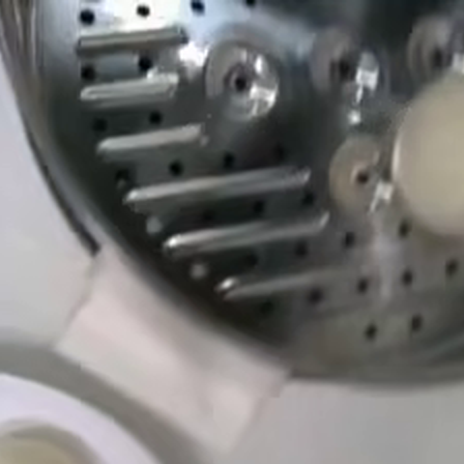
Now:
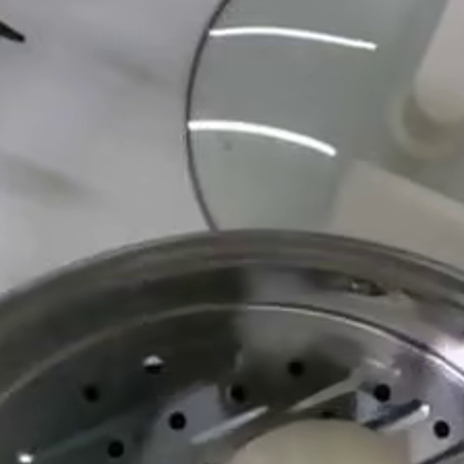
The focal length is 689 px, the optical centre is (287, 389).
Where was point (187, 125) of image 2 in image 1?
out of view
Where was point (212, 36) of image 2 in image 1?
out of view
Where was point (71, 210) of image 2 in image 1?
out of view
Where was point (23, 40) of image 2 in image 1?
out of view
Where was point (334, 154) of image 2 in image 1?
out of view
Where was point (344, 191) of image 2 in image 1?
out of view
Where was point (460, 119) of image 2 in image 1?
out of view
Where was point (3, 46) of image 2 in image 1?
out of view
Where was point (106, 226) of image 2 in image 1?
out of view
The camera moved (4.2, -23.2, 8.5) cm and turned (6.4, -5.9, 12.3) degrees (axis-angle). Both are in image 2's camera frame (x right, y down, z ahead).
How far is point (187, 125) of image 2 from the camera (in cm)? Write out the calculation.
In image 1: out of view, so can't triangulate
Depth by eye ≈ 42.6 cm
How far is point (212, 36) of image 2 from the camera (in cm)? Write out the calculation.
In image 1: out of view, so can't triangulate
Depth by eye ≈ 43.6 cm
